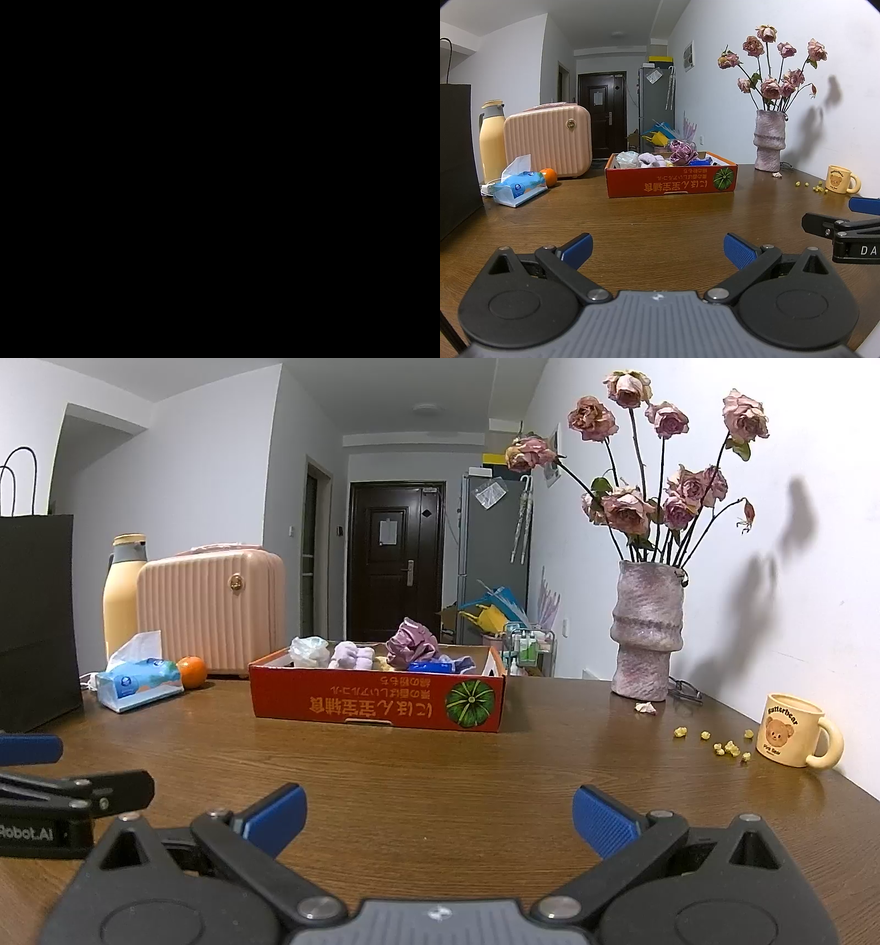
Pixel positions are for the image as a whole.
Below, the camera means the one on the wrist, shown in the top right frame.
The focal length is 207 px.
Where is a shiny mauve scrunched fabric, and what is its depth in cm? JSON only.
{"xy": [682, 151], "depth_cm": 52.4}
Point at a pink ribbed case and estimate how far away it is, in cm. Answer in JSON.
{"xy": [549, 139], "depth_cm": 58.0}
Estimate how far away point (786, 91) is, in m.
0.570
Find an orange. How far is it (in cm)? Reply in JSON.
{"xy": [549, 176], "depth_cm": 54.7}
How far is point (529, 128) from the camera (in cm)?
55.4
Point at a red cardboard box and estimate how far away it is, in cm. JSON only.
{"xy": [671, 180], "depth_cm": 49.0}
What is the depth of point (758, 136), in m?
0.734
